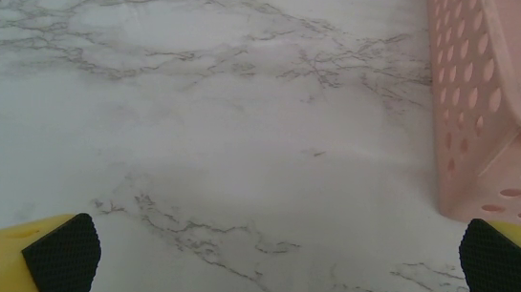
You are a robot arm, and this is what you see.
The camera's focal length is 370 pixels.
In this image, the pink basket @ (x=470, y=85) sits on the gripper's right.
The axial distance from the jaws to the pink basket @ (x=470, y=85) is 7.0 cm.
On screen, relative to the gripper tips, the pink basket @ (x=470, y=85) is higher.
